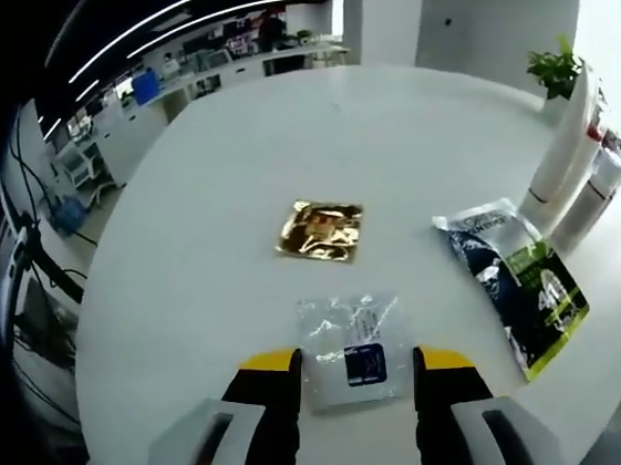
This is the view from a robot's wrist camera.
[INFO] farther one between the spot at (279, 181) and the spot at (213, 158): The spot at (213, 158)
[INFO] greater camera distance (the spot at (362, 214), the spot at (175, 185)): The spot at (175, 185)
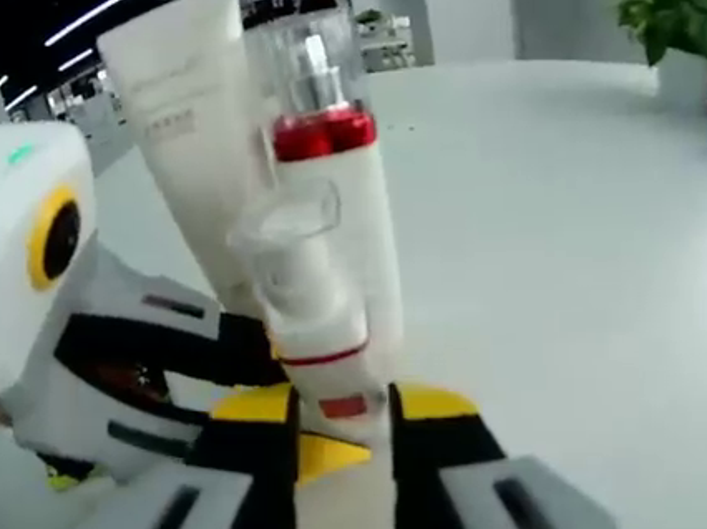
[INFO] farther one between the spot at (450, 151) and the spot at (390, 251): The spot at (450, 151)
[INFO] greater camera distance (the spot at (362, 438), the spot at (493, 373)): The spot at (493, 373)
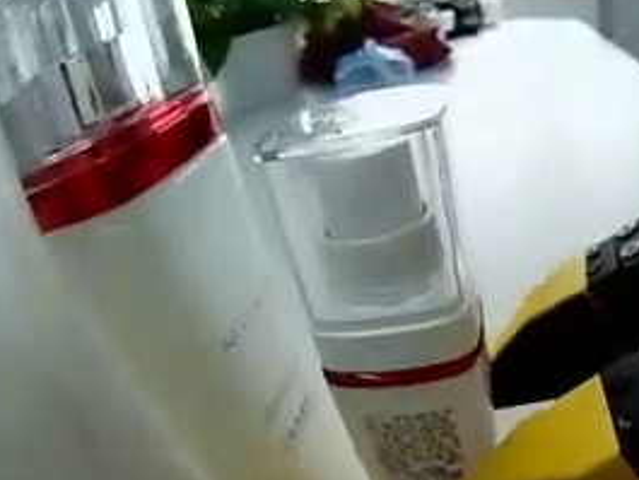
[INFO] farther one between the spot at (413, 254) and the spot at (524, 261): The spot at (524, 261)
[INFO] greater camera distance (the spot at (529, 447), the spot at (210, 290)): The spot at (210, 290)
